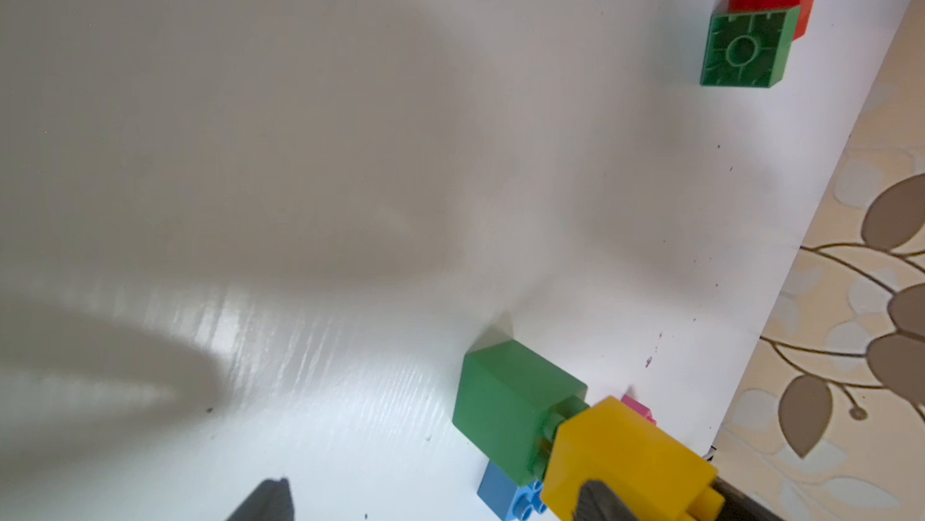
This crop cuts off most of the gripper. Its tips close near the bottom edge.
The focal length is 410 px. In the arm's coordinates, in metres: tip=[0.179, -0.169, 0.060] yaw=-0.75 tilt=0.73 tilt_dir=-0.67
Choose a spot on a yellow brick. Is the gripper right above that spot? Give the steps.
Yellow brick: at (611, 447)
Where the gripper would land: (333, 395)
Offset right in the picture: about 0.065 m
Offset up in the picture: about -0.019 m
Picture right, in the arm's axes = (cos(yaw), sin(yaw)) = (cos(-0.75), sin(-0.75)) = (0.732, -0.682)
Picture up, in the arm's axes = (-sin(yaw), cos(yaw)) = (0.682, 0.732)
Move = offset right * picture right + offset up * picture up = 0.065 * (0.732, -0.682) + (-0.019) * (0.682, 0.732) = (0.035, -0.058) m
Goal = tip + move = (0.179, -0.169) + (0.035, -0.058) = (0.214, -0.227) m
Distance to move = sqrt(0.035^2 + (-0.058)^2) = 0.068 m
Lined up (within 0.02 m)? 0.068 >= 0.02, so no
